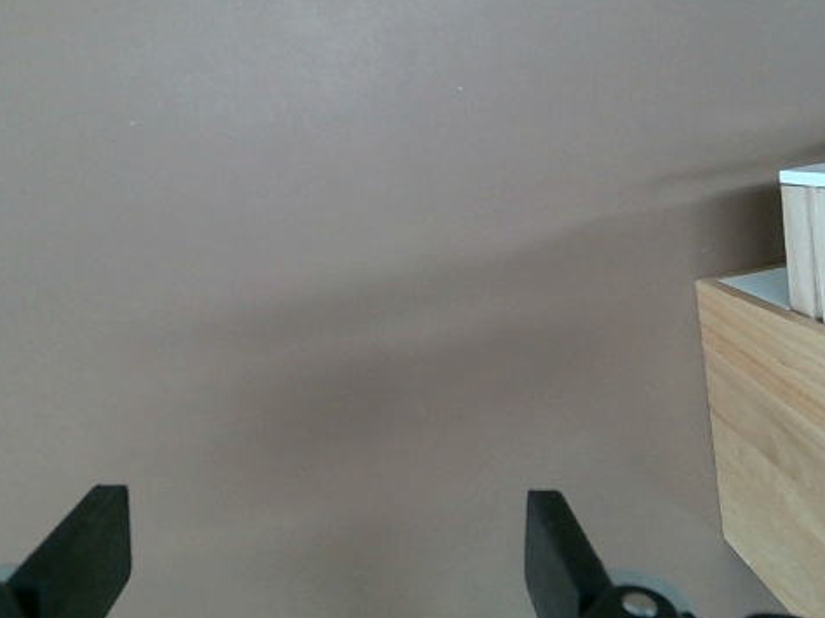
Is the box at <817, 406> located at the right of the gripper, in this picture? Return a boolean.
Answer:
True
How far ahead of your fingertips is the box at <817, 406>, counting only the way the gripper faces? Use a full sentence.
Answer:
The gripper's remaining advance to be level with the box at <817, 406> is 28.1 cm.
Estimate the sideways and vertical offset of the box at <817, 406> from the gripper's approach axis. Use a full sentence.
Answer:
Aligning the claw with the box at <817, 406> in the end effector's frame takes 30.9 cm right and 6.9 cm down.
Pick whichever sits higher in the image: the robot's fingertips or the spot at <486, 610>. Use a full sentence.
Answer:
In the image, the robot's fingertips appear higher than the spot at <486, 610>.
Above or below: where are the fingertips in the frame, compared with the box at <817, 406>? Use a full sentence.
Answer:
In the frame, the fingertips are below the box at <817, 406>.
